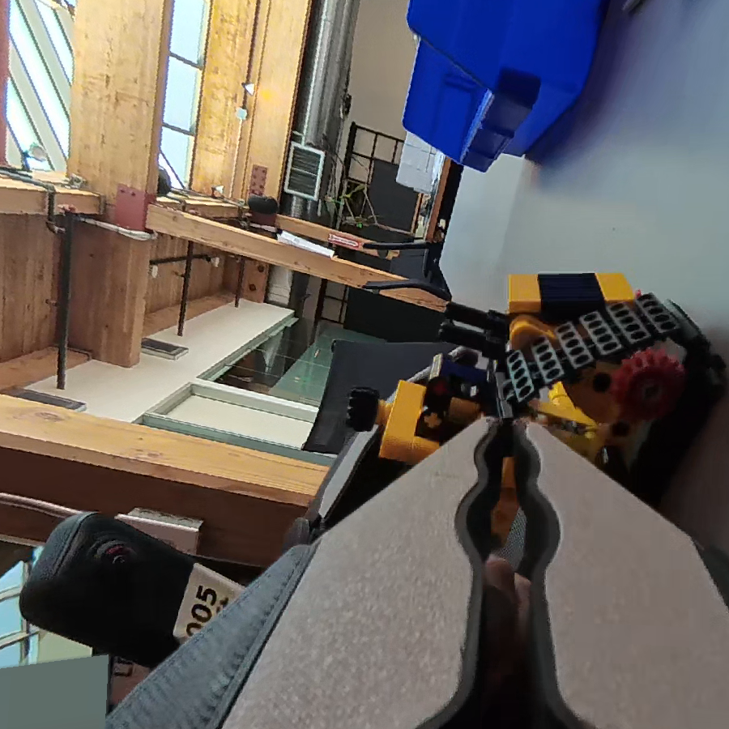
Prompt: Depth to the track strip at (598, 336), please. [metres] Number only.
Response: 0.147

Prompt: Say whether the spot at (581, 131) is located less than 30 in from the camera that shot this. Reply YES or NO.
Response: YES

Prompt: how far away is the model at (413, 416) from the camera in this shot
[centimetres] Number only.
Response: 18.1

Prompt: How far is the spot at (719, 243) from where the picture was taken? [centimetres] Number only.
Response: 16.2

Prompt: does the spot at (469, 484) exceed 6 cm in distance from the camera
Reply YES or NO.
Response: YES

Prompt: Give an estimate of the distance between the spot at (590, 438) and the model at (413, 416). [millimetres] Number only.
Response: 49

